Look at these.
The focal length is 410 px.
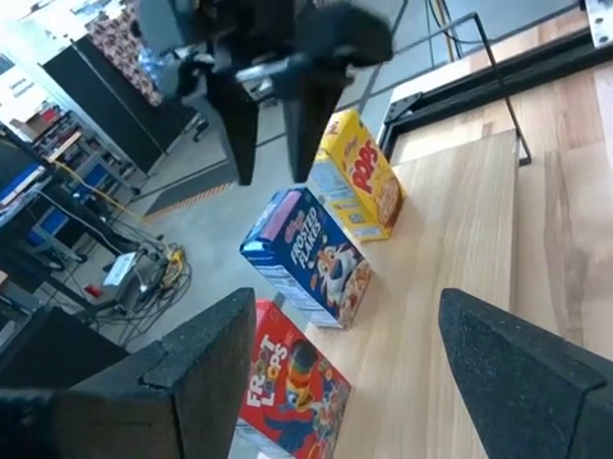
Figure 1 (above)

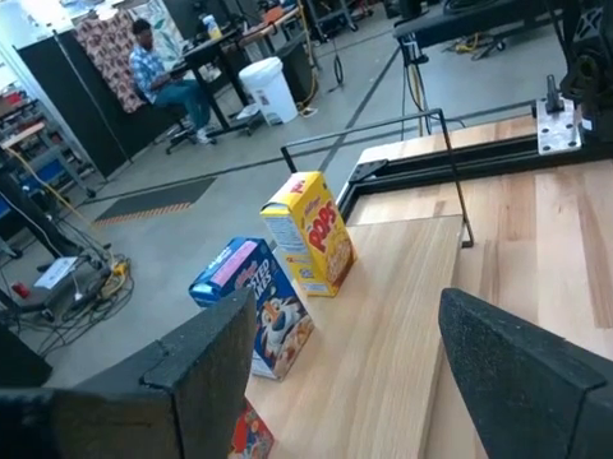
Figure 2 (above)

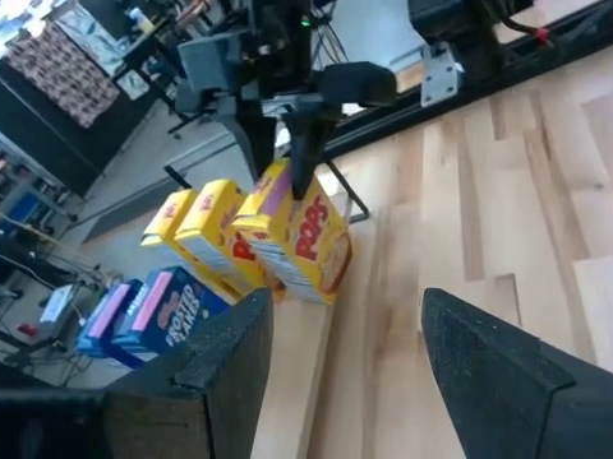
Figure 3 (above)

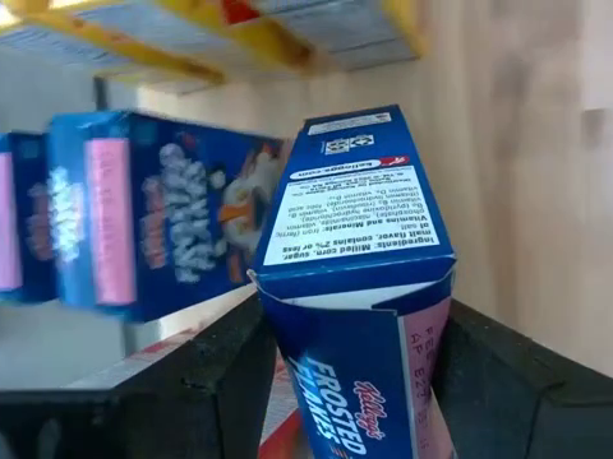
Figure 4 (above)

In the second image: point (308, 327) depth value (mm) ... 425
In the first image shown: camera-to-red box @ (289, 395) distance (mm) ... 279
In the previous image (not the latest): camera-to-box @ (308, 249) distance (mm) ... 381
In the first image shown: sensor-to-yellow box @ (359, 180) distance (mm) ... 411
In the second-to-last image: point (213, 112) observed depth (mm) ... 348
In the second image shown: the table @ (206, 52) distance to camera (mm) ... 4104
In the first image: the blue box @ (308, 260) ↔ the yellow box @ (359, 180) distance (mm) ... 107
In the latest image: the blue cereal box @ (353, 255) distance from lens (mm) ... 80
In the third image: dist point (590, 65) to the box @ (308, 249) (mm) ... 381
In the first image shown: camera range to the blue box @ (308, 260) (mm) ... 355
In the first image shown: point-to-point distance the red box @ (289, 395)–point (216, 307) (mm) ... 211
